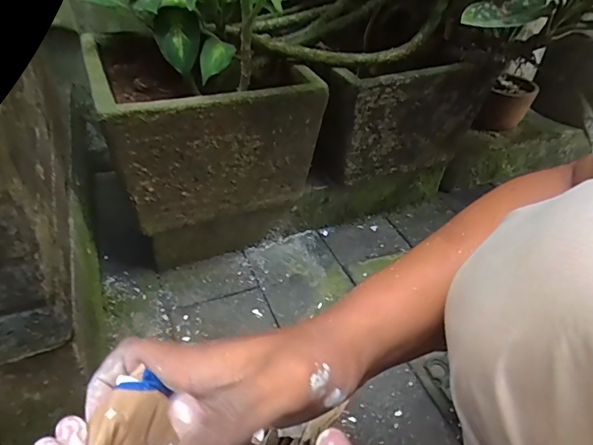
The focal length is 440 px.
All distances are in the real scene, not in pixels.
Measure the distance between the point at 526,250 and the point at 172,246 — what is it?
2.024 feet

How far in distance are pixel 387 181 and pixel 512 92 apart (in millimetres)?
376

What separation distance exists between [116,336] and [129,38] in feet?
1.53

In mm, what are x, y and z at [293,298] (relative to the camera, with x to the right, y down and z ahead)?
(-5, 123, 708)

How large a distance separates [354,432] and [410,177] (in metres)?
0.50

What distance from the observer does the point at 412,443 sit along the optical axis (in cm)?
55.1

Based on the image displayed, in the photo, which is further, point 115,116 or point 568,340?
point 115,116

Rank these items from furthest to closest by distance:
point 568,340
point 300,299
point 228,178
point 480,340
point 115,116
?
point 300,299 > point 228,178 > point 115,116 > point 480,340 > point 568,340

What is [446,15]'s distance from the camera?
0.66 m

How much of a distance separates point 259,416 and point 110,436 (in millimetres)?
77

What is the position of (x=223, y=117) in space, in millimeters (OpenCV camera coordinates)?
(-93, -134, 558)

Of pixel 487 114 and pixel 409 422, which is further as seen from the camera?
pixel 487 114

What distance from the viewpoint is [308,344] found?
212mm

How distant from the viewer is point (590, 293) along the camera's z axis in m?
0.16

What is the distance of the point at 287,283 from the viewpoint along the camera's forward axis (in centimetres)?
73.1

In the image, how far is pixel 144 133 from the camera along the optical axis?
0.53 metres

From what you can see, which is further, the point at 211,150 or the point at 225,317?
the point at 225,317

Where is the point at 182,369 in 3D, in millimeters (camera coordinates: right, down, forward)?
(-58, 74, 221)

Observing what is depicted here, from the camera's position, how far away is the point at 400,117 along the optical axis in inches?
28.13

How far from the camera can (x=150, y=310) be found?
67.2 centimetres

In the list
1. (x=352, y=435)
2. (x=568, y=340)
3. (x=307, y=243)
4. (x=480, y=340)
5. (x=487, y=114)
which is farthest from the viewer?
(x=487, y=114)

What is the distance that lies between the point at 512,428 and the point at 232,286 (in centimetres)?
56.5

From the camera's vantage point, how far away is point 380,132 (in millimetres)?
714
